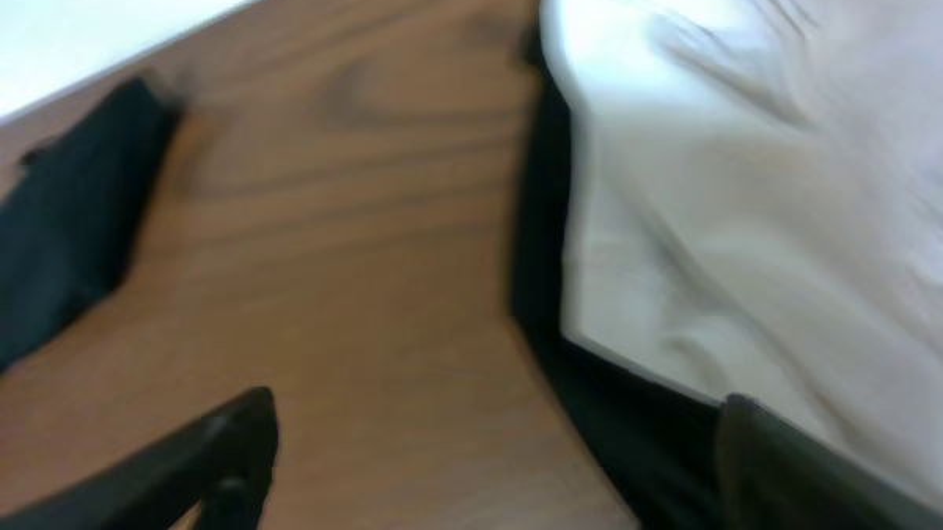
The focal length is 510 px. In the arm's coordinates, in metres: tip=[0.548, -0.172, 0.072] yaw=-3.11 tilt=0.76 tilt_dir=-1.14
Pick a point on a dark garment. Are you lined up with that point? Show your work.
Dark garment: at (71, 213)
Spot straight below the gripper: (579, 411)
Offset right in the picture ~ -0.262 m
Offset up in the picture ~ 0.092 m
Picture right, in the arm's axes = (cos(yaw), sin(yaw)) = (cos(-3.11), sin(-3.11)) = (-1.000, -0.032)
Picture up, in the arm's axes = (-sin(yaw), cos(yaw)) = (0.032, -1.000)
Move = offset right * picture right + offset up * picture up = -0.262 * (-1.000, -0.032) + 0.092 * (0.032, -1.000) = (0.265, -0.084) m
Goal = tip + move = (0.548, -0.172) + (0.265, -0.084) = (0.813, -0.256) m
Distance to move = sqrt(0.265**2 + (-0.084)**2) = 0.278 m
Lined up (within 0.02 m)? 0.278 >= 0.02, so no
